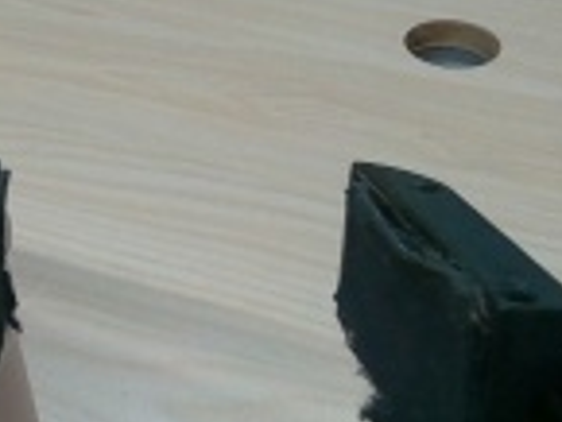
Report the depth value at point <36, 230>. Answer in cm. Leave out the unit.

36.7

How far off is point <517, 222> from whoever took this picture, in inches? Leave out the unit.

15.1

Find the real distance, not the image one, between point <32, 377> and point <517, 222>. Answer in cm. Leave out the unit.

21.2

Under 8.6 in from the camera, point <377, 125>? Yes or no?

No.

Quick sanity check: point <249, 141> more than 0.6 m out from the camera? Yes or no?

No.

